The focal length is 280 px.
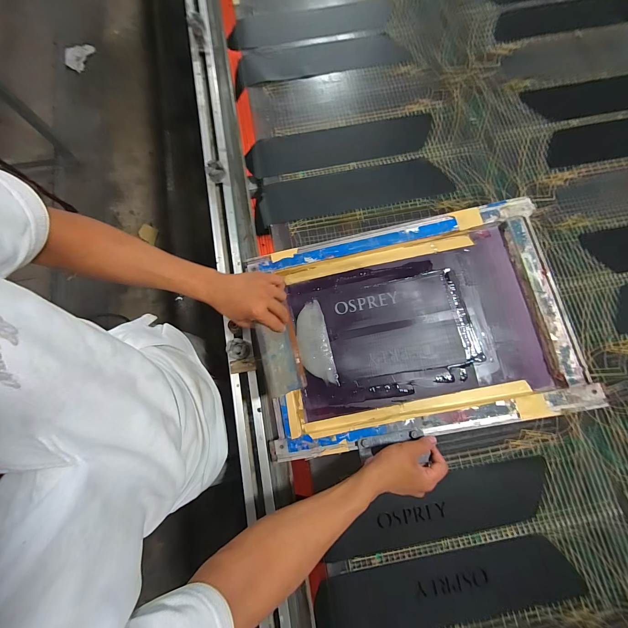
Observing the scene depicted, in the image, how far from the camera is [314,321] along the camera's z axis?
0.564 metres

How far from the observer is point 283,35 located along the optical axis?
0.741 meters

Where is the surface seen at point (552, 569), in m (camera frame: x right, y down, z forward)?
(0.417, 0.446, 0.484)

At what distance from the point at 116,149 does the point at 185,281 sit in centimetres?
174.8

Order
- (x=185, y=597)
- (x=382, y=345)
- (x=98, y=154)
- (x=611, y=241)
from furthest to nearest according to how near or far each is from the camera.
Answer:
1. (x=98, y=154)
2. (x=611, y=241)
3. (x=382, y=345)
4. (x=185, y=597)

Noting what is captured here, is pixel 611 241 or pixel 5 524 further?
pixel 611 241

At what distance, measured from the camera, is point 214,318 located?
57.90 inches

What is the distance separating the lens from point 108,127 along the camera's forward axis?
5.189 feet

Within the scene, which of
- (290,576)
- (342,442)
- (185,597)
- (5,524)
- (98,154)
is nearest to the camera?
(5,524)

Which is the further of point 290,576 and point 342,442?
point 342,442

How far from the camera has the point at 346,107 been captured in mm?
695

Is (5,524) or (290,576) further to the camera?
(290,576)

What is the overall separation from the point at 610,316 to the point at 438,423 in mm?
450

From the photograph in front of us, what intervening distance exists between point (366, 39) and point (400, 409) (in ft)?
3.125

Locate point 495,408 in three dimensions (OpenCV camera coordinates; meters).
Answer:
(0.312, 0.163, 0.477)

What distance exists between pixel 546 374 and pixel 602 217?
425mm

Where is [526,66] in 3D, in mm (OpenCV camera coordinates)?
(545, -635, 712)

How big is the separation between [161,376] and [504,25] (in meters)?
1.203

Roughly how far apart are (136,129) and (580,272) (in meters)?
2.138

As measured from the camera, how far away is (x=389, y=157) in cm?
65.8

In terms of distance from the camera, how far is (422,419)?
1.598 feet

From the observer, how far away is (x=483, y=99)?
70.2 cm

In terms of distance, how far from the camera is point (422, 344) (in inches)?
21.09
